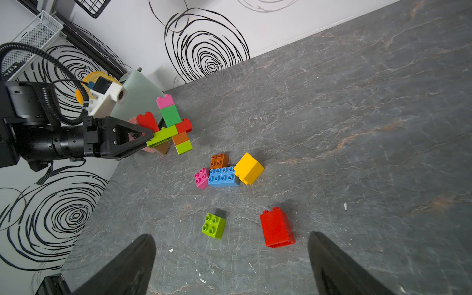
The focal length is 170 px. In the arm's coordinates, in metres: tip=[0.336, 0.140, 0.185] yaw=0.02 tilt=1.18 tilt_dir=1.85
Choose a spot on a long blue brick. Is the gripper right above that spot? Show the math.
Long blue brick: pixel (222, 178)
Spot straight below the gripper: (303, 262)
Offset right in the image ≈ -0.114 m
Offset up in the image ≈ 0.129 m
Image right, in the arm's axes = (cos(yaw), sin(yaw)) = (cos(0.02), sin(0.02)) = (1.000, 0.020)
Image up, in the arm's axes = (-sin(yaw), cos(yaw)) = (-0.020, 1.000)
Move = offset right * image right + offset up * image up = -0.114 * (1.000, 0.020) + 0.129 * (-0.020, 1.000) = (-0.117, 0.127) m
New position = tip + move = (0.336, 0.140) + (-0.117, 0.127) = (0.219, 0.267) m
Length of the move = sqrt((-0.117)^2 + 0.127^2) = 0.173 m
Lined up (within 0.02 m)? 0.173 >= 0.02, so no
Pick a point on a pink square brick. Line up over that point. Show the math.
Pink square brick: pixel (202, 175)
Spot straight below the gripper: (303, 262)
Offset right in the image ≈ -0.165 m
Offset up in the image ≈ 0.148 m
Image right, in the arm's axes = (cos(yaw), sin(yaw)) = (cos(0.02), sin(0.02)) = (1.000, 0.020)
Image up, in the arm's axes = (-sin(yaw), cos(yaw)) = (-0.020, 1.000)
Move = offset right * image right + offset up * image up = -0.165 * (1.000, 0.020) + 0.148 * (-0.020, 1.000) = (-0.168, 0.145) m
New position = tip + move = (0.336, 0.140) + (-0.168, 0.145) = (0.168, 0.285) m
Length of the move = sqrt((-0.168)^2 + 0.145^2) = 0.222 m
Lined up before moving (within 0.02 m)? 0.222 >= 0.02, so no
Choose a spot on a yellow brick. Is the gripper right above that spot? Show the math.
Yellow brick: pixel (248, 168)
Spot straight below the gripper: (303, 262)
Offset right in the image ≈ -0.053 m
Offset up in the image ≈ 0.128 m
Image right, in the arm's axes = (cos(yaw), sin(yaw)) = (cos(0.02), sin(0.02)) = (1.000, 0.020)
Image up, in the arm's axes = (-sin(yaw), cos(yaw)) = (-0.020, 1.000)
Move = offset right * image right + offset up * image up = -0.053 * (1.000, 0.020) + 0.128 * (-0.020, 1.000) = (-0.056, 0.127) m
New position = tip + move = (0.336, 0.140) + (-0.056, 0.127) = (0.280, 0.267) m
Length of the move = sqrt((-0.056)^2 + 0.127^2) = 0.139 m
Lined up (within 0.02 m)? 0.139 >= 0.02, so no
